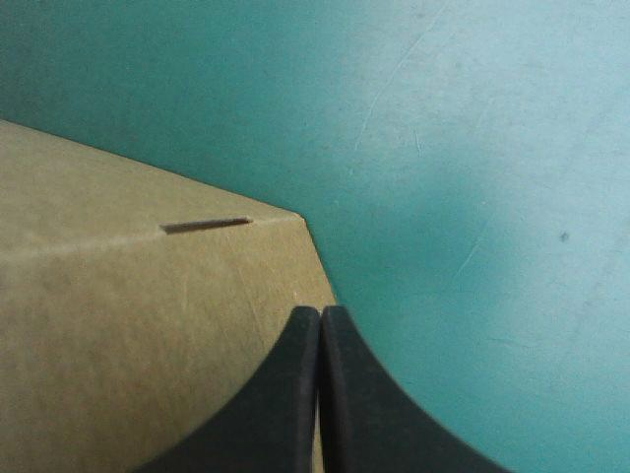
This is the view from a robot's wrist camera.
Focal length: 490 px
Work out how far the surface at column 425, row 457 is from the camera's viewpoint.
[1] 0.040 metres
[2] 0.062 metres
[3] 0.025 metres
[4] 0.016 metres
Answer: [2] 0.062 metres
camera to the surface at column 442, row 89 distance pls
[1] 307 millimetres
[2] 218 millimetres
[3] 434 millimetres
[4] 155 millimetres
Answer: [2] 218 millimetres
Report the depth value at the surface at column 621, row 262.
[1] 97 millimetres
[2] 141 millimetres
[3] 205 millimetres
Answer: [3] 205 millimetres
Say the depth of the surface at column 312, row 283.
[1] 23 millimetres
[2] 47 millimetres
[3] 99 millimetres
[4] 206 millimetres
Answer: [4] 206 millimetres
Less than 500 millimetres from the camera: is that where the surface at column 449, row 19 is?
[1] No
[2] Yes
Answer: [2] Yes
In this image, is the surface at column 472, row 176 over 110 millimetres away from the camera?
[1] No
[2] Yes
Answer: [2] Yes
